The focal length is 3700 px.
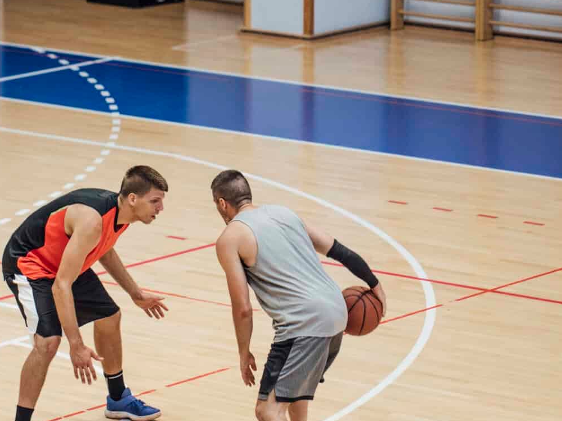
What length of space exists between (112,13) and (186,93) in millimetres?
7786

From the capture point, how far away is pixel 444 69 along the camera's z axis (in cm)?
3563

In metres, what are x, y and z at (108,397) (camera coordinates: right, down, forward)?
(-0.89, 0.97, 19.15)

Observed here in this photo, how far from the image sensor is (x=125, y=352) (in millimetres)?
20749

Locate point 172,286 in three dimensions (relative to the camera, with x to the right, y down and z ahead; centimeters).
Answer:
(-67, 47, 2289)

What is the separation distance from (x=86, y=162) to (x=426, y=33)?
1097 centimetres

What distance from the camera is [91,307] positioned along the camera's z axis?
58.8ft

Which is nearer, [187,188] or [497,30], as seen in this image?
[187,188]

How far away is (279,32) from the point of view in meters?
38.5

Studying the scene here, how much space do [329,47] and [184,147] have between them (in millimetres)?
8201

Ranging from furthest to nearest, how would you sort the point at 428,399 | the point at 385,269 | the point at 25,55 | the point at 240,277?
the point at 25,55
the point at 385,269
the point at 428,399
the point at 240,277

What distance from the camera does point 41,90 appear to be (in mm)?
33825

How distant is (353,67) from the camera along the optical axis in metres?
35.9

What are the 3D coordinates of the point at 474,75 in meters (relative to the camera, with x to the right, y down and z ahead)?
(1.82, -1.28, 35.09)

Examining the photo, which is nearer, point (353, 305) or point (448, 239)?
point (353, 305)

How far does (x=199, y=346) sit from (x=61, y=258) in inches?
143

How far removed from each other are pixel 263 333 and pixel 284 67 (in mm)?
14539

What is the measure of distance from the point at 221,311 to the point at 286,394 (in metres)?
5.93

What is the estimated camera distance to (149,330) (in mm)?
21530

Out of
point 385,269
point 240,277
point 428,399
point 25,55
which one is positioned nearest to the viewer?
point 240,277

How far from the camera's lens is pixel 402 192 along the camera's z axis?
27.2 metres

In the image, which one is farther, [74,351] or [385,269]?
[385,269]

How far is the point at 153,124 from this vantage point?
31221 millimetres
